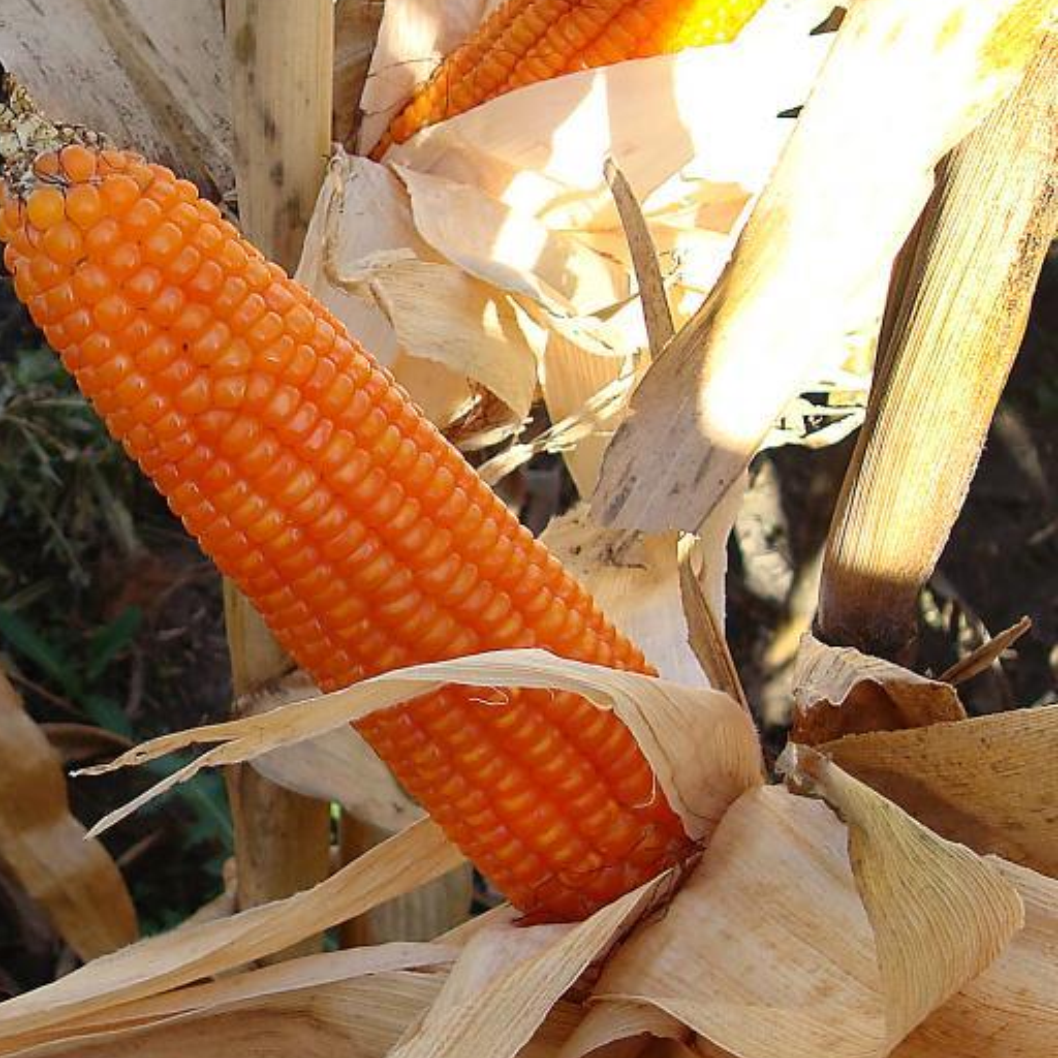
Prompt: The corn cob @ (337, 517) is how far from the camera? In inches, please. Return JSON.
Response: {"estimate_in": 16.9}

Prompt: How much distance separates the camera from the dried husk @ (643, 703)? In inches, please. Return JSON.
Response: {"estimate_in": 16.5}

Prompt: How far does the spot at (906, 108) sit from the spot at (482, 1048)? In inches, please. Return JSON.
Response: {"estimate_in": 7.5}

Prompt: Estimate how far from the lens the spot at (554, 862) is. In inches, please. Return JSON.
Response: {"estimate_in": 18.2}

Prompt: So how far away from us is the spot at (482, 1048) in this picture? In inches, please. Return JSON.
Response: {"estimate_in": 16.2}

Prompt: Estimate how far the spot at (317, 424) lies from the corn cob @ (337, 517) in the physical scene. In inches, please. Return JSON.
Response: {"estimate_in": 0.7}

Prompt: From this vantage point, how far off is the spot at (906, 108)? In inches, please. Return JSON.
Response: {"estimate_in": 17.3}

